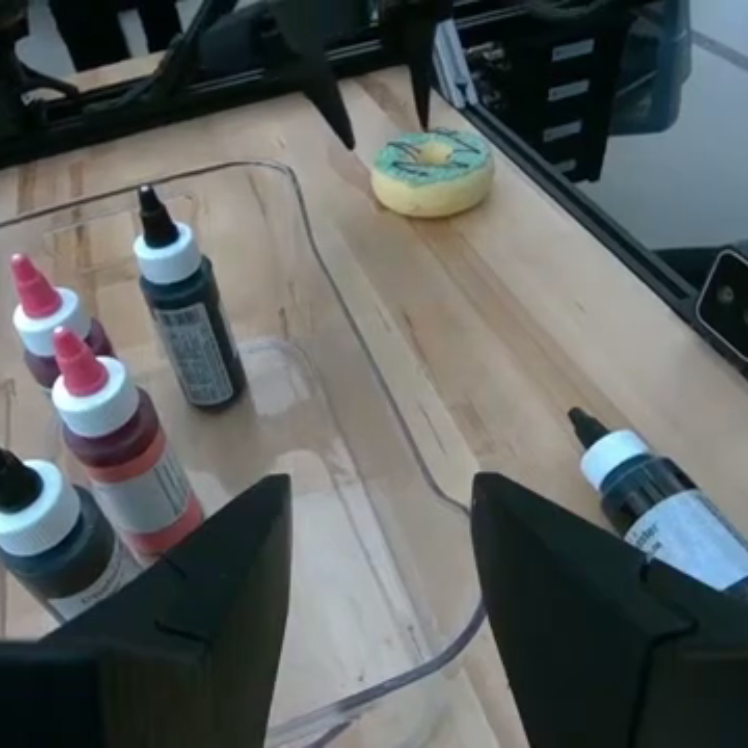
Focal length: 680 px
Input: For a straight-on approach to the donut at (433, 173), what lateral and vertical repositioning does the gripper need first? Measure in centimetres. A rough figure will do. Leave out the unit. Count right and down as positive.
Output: [6, -3]
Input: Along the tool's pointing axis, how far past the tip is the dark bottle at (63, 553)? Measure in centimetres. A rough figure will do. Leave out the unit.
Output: 9
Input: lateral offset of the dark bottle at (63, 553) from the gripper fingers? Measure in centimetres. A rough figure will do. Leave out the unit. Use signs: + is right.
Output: -9
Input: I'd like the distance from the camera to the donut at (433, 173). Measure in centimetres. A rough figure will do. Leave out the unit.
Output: 44
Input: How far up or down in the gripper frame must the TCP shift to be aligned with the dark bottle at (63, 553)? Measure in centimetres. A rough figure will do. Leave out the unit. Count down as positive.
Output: 7
